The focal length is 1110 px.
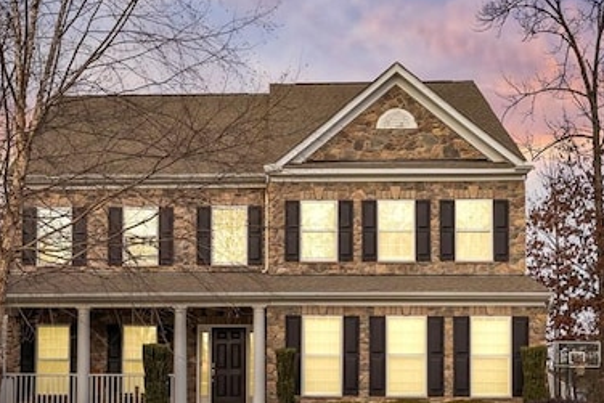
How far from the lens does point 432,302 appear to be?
75.5ft

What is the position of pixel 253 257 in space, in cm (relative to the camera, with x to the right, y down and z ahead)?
(-108, 124, 2440)

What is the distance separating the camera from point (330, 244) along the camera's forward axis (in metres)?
23.8

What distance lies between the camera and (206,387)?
24582 mm

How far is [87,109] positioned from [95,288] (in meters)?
9.23

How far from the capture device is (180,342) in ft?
75.4

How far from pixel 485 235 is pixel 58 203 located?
30.5 ft

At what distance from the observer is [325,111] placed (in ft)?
86.4

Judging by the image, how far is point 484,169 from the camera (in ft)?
77.4

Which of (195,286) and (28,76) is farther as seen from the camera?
(195,286)

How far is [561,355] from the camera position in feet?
85.9

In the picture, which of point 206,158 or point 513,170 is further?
point 513,170

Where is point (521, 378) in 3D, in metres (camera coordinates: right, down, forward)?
(4.49, 3.63, 22.99)

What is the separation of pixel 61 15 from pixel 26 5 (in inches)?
19.2

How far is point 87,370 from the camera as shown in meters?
23.2

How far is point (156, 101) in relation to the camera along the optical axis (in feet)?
78.0

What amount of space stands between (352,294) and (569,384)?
25.0 feet

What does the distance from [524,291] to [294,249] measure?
15.8 feet

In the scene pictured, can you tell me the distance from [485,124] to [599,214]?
27.8ft

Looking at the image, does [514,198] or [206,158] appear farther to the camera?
[514,198]

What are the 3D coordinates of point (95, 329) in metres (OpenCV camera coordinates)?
(-4.65, 2.90, 24.66)
